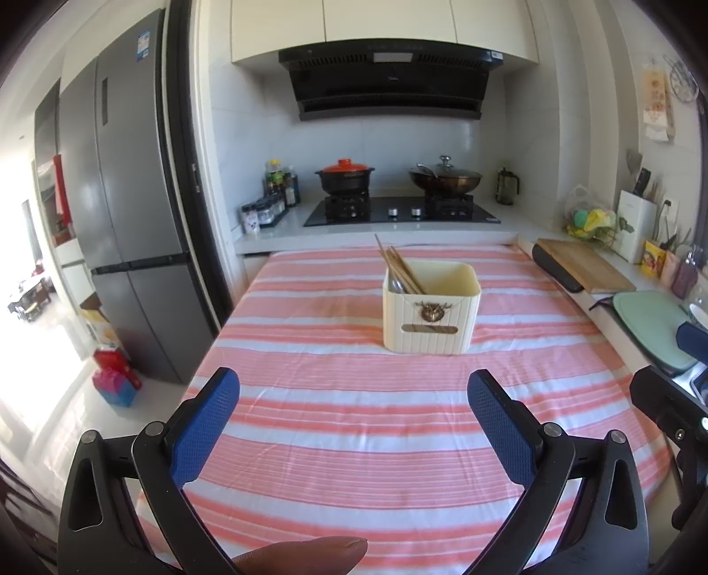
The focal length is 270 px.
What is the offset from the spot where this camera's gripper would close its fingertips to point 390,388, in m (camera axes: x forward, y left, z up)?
(0.283, -0.062, -0.117)

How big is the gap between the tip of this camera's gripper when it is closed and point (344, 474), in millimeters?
255

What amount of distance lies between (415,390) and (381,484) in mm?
164

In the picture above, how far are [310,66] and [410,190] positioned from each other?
80.7 centimetres

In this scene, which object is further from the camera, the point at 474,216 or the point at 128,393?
the point at 128,393

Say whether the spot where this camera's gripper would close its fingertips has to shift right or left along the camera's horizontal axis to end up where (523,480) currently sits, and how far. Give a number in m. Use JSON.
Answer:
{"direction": "right", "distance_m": 0.052}

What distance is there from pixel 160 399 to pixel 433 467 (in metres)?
1.58

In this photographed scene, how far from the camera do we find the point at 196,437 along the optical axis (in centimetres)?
7.1

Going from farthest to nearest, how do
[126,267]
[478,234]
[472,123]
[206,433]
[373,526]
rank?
[472,123], [126,267], [478,234], [373,526], [206,433]

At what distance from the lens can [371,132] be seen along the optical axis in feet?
3.94

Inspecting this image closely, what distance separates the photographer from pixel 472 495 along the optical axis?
242 millimetres

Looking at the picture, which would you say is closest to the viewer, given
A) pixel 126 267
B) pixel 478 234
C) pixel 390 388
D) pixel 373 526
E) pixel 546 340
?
pixel 373 526

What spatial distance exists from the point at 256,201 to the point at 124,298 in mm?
850

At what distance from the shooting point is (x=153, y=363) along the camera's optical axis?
4.098ft

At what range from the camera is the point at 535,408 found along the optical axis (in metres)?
0.33

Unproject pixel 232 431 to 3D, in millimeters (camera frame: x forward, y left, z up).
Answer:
(348, 180, -210)

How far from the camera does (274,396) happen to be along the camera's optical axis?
0.41m

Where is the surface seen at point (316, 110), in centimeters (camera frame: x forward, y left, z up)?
(107.4, 16.7, 85.9)

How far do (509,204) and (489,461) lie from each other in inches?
51.25

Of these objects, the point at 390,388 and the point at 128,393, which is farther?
the point at 128,393

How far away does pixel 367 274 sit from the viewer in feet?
2.40

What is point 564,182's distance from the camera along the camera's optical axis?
781mm

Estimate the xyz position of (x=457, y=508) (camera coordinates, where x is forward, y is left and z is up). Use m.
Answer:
(0.231, -0.125, -0.257)

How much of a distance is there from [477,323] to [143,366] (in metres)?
1.77

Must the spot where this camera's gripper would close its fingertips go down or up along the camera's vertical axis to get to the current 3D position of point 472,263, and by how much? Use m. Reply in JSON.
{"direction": "up", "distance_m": 0.122}

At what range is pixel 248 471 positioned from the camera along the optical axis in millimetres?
292

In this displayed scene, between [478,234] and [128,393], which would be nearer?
[478,234]
